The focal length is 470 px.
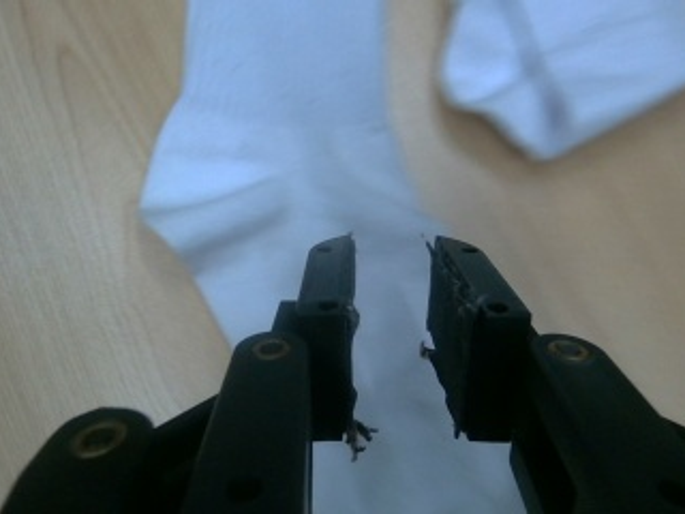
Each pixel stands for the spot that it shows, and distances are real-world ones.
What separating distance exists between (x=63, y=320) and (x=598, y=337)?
0.604 ft

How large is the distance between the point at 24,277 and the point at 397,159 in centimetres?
13.0

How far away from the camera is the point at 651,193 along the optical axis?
0.181m

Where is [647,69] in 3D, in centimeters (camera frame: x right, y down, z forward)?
(12.3, -7.6, 18.6)

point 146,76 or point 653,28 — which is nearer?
point 146,76

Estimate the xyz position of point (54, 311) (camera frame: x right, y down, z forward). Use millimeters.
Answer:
(-91, 17, 148)

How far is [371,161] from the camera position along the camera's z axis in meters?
0.166

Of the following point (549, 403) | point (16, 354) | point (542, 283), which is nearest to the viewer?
point (549, 403)

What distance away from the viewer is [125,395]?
0.147 metres

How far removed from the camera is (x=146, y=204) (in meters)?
0.156

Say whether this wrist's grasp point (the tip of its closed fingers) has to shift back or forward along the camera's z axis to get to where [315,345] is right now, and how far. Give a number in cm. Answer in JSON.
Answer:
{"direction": "back", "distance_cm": 3.6}

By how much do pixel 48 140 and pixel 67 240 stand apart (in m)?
0.035

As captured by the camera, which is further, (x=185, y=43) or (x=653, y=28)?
(x=653, y=28)

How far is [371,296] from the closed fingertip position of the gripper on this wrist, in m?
0.050

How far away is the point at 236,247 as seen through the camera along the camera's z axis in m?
0.157

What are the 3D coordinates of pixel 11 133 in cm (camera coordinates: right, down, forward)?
(-11.0, -4.1, 15.4)

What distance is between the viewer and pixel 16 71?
0.157 m

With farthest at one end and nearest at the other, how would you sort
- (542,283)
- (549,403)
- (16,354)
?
(542,283) > (16,354) > (549,403)

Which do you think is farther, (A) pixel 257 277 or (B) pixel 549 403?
(A) pixel 257 277

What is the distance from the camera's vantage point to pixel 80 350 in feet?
0.482

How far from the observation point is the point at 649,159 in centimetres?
18.3

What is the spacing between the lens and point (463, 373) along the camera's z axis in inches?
3.09

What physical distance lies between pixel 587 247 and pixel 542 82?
0.219ft

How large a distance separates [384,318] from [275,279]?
0.040 metres

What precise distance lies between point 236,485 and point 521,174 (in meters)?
0.158

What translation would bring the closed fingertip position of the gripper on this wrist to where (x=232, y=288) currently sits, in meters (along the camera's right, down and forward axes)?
(-0.046, 0.004, 0.044)

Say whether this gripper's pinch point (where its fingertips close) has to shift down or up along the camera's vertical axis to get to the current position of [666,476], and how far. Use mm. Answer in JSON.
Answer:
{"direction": "down", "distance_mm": 17}
